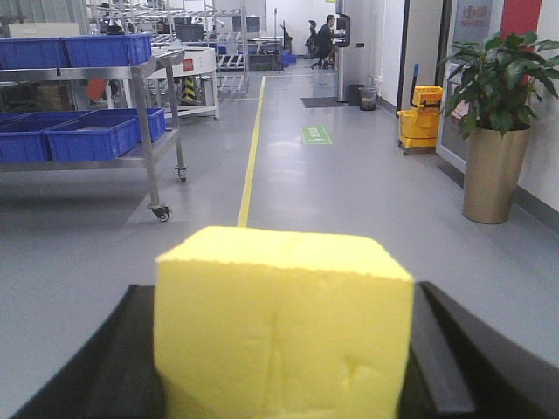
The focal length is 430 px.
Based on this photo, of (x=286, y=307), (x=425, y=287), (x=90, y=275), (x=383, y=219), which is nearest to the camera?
(x=286, y=307)

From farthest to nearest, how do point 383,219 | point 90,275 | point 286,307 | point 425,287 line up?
point 383,219, point 90,275, point 425,287, point 286,307

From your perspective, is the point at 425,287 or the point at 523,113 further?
the point at 523,113

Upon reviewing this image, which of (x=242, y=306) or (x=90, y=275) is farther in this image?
(x=90, y=275)

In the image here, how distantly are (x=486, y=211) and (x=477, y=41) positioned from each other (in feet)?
3.726

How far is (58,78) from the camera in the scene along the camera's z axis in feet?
7.252

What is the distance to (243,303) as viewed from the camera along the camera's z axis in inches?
3.50

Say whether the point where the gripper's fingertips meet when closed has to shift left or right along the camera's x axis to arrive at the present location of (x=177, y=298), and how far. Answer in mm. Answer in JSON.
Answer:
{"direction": "left", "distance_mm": 20}

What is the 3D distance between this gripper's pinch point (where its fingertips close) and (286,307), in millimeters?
33

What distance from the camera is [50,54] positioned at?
7.219 feet

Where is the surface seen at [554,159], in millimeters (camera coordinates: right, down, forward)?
(1366, -178, 2167)

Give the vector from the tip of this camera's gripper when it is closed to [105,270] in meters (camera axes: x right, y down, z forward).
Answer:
(-0.805, 0.319, 1.899)

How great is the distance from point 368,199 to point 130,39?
163.9 cm

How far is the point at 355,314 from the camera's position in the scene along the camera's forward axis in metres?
0.087

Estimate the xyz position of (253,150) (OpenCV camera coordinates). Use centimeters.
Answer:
(-22.2, -39.5, 382.3)

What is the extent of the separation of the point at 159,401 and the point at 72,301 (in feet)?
6.408

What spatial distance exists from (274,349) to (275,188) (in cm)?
286.9

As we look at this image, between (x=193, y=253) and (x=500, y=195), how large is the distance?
8.243 feet

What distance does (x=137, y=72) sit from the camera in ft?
7.289

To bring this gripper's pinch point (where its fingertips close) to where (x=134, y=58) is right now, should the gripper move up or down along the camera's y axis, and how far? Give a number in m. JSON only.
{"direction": "up", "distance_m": 0.749}

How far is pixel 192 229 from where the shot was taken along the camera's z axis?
2.411 metres

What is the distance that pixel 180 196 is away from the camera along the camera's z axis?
2.856 metres

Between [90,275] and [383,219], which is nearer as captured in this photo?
[90,275]

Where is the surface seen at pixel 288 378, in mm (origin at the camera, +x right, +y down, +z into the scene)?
(2, 38, 90)

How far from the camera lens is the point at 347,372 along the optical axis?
8.9cm

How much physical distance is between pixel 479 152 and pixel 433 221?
436 millimetres

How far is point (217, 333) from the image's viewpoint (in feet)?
0.290
